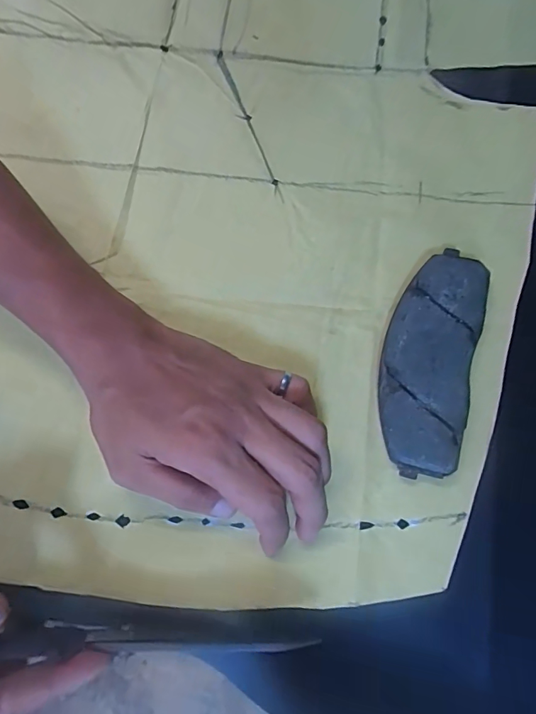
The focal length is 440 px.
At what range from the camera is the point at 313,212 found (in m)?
0.30

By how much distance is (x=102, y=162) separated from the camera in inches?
12.54

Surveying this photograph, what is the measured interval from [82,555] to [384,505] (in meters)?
0.18

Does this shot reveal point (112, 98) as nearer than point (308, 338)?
No

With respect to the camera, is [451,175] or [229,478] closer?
[229,478]

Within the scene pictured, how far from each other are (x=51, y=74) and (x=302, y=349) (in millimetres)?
297

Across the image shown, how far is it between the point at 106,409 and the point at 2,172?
152 millimetres

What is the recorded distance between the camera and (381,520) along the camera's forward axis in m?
0.26

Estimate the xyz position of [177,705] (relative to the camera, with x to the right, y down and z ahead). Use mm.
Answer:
(-50, 193, 241)

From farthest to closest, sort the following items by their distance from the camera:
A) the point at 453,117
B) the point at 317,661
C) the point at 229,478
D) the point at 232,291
the point at 453,117 → the point at 232,291 → the point at 317,661 → the point at 229,478

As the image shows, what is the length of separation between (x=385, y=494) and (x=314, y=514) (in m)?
0.06

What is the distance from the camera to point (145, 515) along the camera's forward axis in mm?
262

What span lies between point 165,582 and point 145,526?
34 millimetres

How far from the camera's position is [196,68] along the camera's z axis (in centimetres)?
33.7

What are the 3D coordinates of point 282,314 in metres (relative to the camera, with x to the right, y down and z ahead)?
(0.010, -0.028, 0.286)

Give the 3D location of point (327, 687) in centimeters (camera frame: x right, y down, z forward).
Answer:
(3.1, 17.5, 23.1)

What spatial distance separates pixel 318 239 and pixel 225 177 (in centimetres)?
8.2

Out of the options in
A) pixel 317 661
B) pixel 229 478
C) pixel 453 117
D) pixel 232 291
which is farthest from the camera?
pixel 453 117

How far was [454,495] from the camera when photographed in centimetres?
26.1

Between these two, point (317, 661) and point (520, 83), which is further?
point (520, 83)

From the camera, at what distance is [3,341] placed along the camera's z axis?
11.29 inches

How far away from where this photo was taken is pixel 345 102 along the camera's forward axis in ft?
1.08

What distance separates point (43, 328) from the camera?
0.23 m
